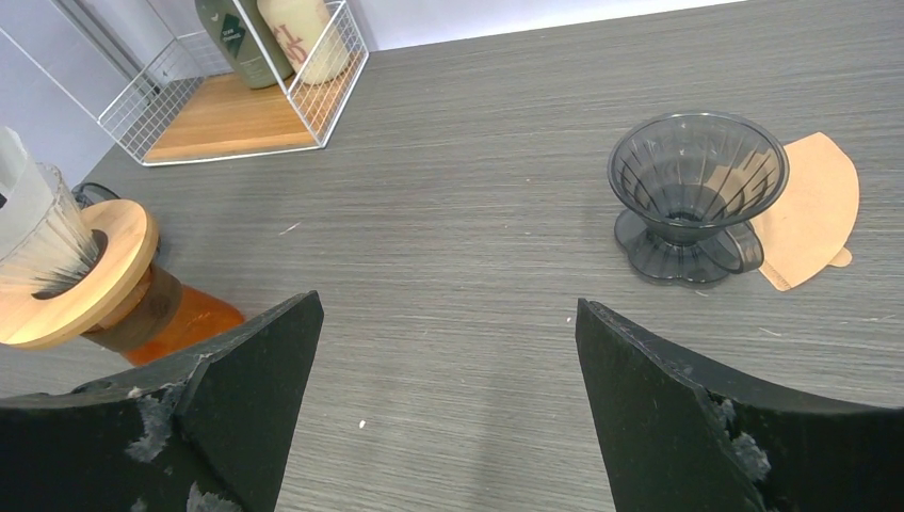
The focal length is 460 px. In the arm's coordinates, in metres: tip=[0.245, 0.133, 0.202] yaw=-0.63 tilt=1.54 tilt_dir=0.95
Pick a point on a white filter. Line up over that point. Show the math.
White filter: at (32, 229)
Spot straight below the gripper: (536, 460)
Gap right in the picture ≈ -0.250 m
Gap up in the picture ≈ 0.094 m
Picture right, in the arm's axes = (cos(yaw), sin(yaw)) = (cos(-0.63), sin(-0.63)) = (0.808, -0.589)
Picture up, in the arm's axes = (-sin(yaw), cos(yaw)) = (0.589, 0.808)
Move = gap right · picture right + gap up · picture up = -0.250 · (0.808, -0.589) + 0.094 · (0.589, 0.808) = (-0.147, 0.223) m
Goal = tip + move = (0.245, 0.133) + (-0.147, 0.223) = (0.098, 0.356) m
Distance to move = √((-0.147)² + 0.223²) = 0.267 m
Lined up before the move (within 0.02 m)? 0.267 ≥ 0.02, so no
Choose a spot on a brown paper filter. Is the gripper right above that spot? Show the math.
Brown paper filter: at (816, 208)
Spot straight below the gripper: (536, 460)
Gap right in the picture ≈ 0.228 m
Gap up in the picture ≈ 0.161 m
Picture right, in the arm's axes = (cos(yaw), sin(yaw)) = (cos(-0.63), sin(-0.63)) = (0.808, -0.589)
Picture up, in the arm's axes = (-sin(yaw), cos(yaw)) = (0.589, 0.808)
Move = gap right · picture right + gap up · picture up = 0.228 · (0.808, -0.589) + 0.161 · (0.589, 0.808) = (0.279, -0.004) m
Goal = tip + move = (0.245, 0.133) + (0.279, -0.004) = (0.524, 0.129) m
Distance to move = √(0.279² + (-0.004)²) = 0.279 m
Lined up (within 0.02 m)? 0.279 ≥ 0.02, so no
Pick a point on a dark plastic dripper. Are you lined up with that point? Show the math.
Dark plastic dripper: at (695, 181)
Spot straight below the gripper: (536, 460)
Gap right in the picture ≈ 0.144 m
Gap up in the picture ≈ 0.177 m
Picture right, in the arm's axes = (cos(yaw), sin(yaw)) = (cos(-0.63), sin(-0.63)) = (0.808, -0.589)
Picture up, in the arm's axes = (-sin(yaw), cos(yaw)) = (0.589, 0.808)
Move = gap right · picture right + gap up · picture up = 0.144 · (0.808, -0.589) + 0.177 · (0.589, 0.808) = (0.221, 0.058) m
Goal = tip + move = (0.245, 0.133) + (0.221, 0.058) = (0.466, 0.191) m
Distance to move = √(0.221² + 0.058²) = 0.228 m
Lined up (within 0.02 m)? 0.228 ≥ 0.02, so no
